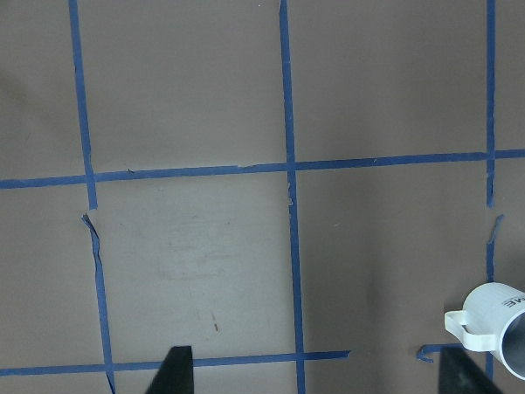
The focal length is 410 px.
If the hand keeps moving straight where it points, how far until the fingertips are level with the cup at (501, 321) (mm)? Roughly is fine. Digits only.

248

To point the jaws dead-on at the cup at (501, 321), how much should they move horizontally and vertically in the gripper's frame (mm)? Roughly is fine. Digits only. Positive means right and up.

(211, -84)

